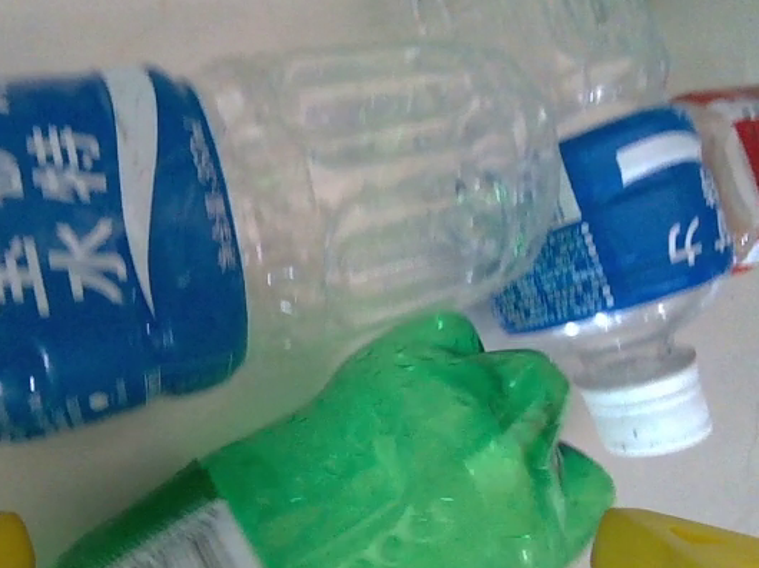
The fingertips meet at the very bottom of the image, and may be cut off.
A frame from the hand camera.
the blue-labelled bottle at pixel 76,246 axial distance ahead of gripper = 0.7 cm
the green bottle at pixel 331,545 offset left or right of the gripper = right by 0.3 cm
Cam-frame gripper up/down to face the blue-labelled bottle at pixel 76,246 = up
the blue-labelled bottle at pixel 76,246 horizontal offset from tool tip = left by 3.3 cm
